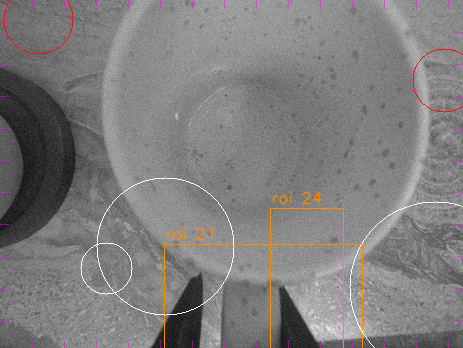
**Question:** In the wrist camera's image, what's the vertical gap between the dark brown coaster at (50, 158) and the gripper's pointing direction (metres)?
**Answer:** 0.026 meters up

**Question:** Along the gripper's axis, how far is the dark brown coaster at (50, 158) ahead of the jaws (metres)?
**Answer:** 0.065 meters

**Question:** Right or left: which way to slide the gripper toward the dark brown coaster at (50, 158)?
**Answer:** Left

